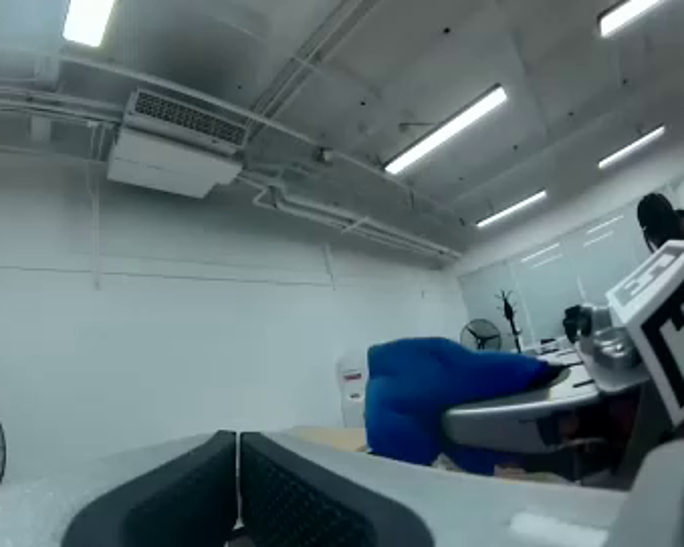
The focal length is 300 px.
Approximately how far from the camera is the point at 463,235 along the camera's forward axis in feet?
21.57

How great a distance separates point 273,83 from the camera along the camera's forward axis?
2.26 metres

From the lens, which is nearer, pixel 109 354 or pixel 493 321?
pixel 109 354

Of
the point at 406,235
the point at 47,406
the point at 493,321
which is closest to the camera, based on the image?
the point at 47,406

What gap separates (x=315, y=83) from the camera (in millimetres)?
2589

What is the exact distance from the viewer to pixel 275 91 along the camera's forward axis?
225.8 centimetres

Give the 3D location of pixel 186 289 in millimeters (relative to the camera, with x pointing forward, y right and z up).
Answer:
(2200, -1227, -129)

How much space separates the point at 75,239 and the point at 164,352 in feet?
3.56

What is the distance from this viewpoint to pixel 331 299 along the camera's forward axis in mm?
3589

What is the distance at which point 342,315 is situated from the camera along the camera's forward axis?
3.64m

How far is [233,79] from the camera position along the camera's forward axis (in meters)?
2.11

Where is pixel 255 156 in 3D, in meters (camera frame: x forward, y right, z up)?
(2.563, -0.734, 1.068)

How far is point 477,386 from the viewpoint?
200 millimetres

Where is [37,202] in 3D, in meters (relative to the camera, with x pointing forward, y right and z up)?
(1.407, -2.096, 0.547)

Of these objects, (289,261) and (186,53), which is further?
(289,261)

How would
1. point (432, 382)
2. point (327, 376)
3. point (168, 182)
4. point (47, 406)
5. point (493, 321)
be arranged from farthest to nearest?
point (493, 321), point (327, 376), point (168, 182), point (47, 406), point (432, 382)

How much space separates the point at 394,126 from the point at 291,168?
54.39 inches

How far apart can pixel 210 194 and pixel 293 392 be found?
2.08 m

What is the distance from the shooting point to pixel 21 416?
997 millimetres

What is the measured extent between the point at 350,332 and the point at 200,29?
10.830 feet

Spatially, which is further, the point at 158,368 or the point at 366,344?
the point at 366,344

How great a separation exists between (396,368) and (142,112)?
6.806 ft

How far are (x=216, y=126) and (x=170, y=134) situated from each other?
0.33 metres
